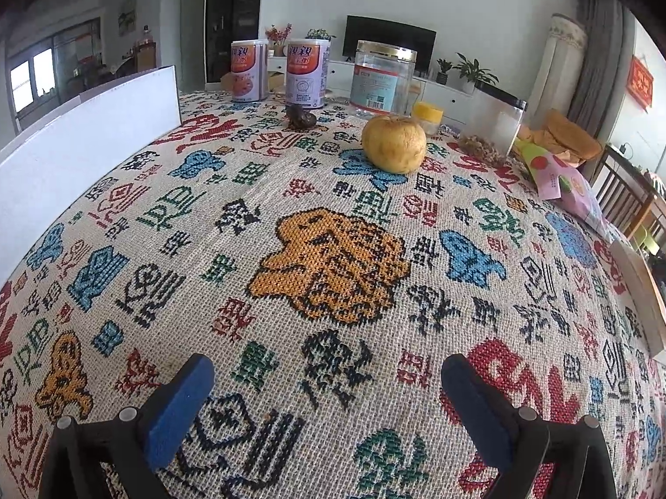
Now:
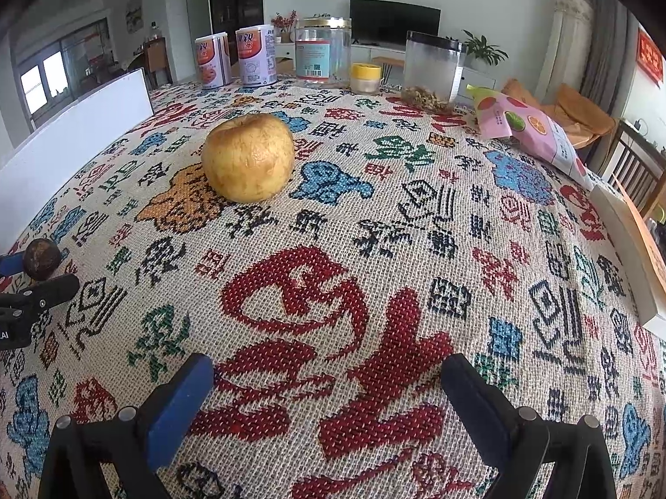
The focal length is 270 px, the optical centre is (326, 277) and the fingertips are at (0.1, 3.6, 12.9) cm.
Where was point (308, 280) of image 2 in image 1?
[502, 374]
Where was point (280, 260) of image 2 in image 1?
[477, 357]
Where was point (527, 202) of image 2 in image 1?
[583, 268]
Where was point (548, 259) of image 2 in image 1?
[603, 320]
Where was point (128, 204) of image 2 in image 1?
[216, 262]
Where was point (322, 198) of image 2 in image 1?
[476, 280]
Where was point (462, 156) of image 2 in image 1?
[536, 223]
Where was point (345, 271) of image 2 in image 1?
[521, 360]
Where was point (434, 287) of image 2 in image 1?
[565, 362]
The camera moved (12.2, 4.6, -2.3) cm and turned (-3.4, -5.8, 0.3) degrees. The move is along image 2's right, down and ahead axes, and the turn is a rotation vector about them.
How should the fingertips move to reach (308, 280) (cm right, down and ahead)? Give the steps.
Match in image 1: (502, 374)
Lens distortion: too large to triangulate
Estimated depth ≈ 13.8 cm
Right of the camera = (x − centre x) × depth ÷ focal length = (308 − 326) × 13.8 ÷ 270 = -0.9 cm
Down from the camera = (y − centre y) × depth ÷ focal length = (280 − 277) × 13.8 ÷ 270 = 0.2 cm
From the fingertips = (right, down, depth) − fingertips = (-0.9, 0.2, 13.8) − (0.1, 3.6, 12.9) = (-1.0, -3.4, 0.9) cm
Between the fingers? no
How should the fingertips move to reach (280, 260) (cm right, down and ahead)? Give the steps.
Match in image 1: (477, 357)
Lens distortion: too large to triangulate
Estimated depth ≈ 14.5 cm
Right of the camera = (x − centre x) × depth ÷ focal length = (280 − 326) × 14.5 ÷ 270 = -2.5 cm
Down from the camera = (y − centre y) × depth ÷ focal length = (260 − 277) × 14.5 ÷ 270 = -0.9 cm
From the fingertips = (right, down, depth) − fingertips = (-2.5, -0.9, 14.5) − (0.1, 3.6, 12.9) = (-2.6, -4.5, 1.6) cm
Between the fingers? no
